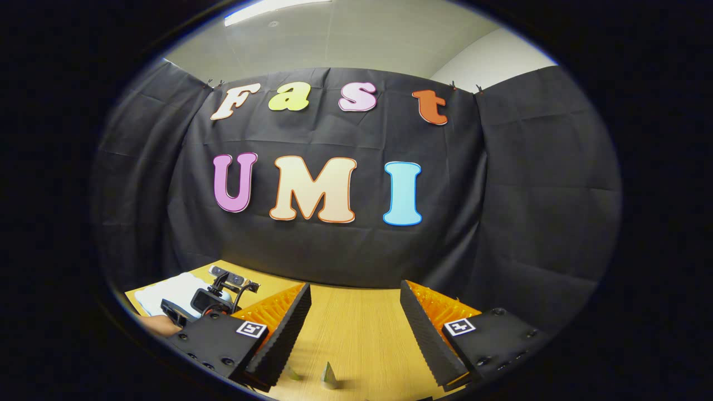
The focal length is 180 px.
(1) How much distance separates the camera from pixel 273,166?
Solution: approximately 72.1cm
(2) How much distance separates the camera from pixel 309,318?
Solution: approximately 48.8cm
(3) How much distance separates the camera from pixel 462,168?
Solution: approximately 73.2cm
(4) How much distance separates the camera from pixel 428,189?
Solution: approximately 74.1cm
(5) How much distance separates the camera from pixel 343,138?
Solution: approximately 75.5cm
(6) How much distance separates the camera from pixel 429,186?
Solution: approximately 74.1cm
